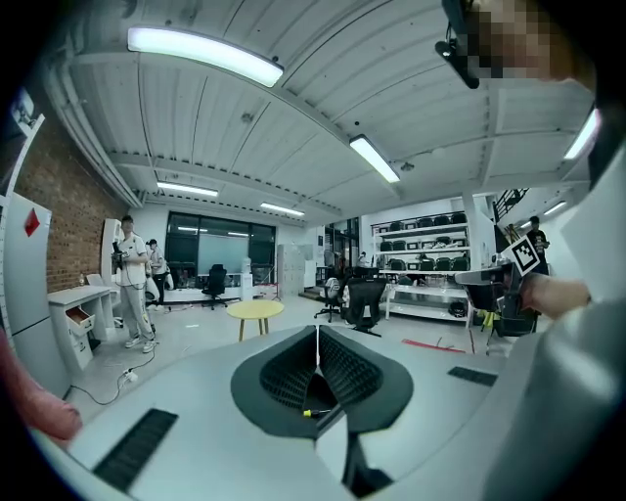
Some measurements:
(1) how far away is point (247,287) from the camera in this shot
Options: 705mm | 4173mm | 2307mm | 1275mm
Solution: 4173mm
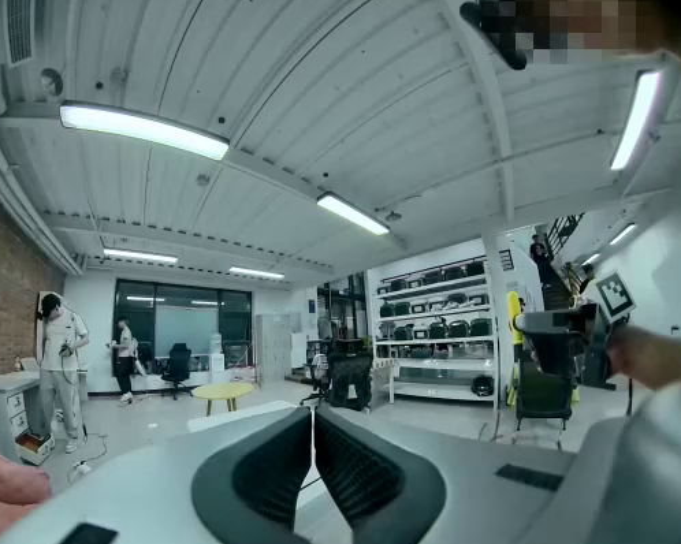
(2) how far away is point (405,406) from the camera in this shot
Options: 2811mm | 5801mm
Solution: 2811mm
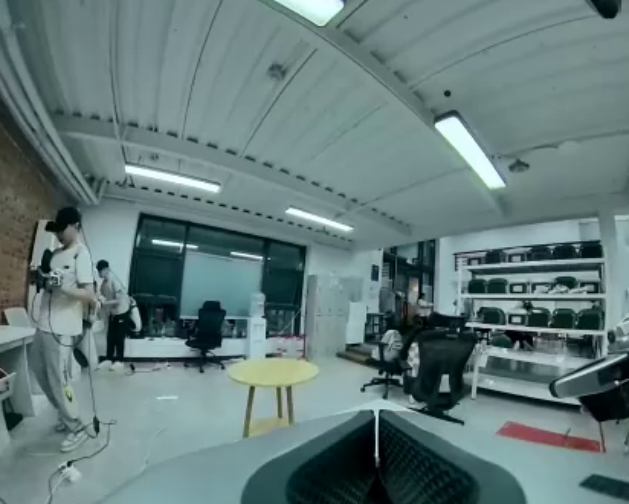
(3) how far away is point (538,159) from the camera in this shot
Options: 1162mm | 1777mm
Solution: 1777mm
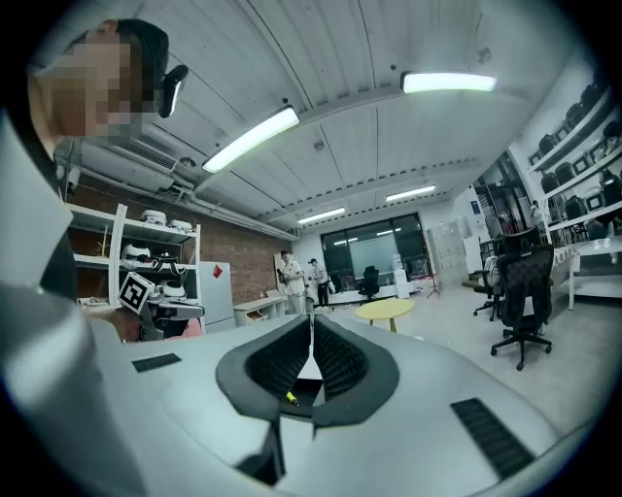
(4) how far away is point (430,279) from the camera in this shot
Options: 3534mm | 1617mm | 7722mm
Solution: 3534mm
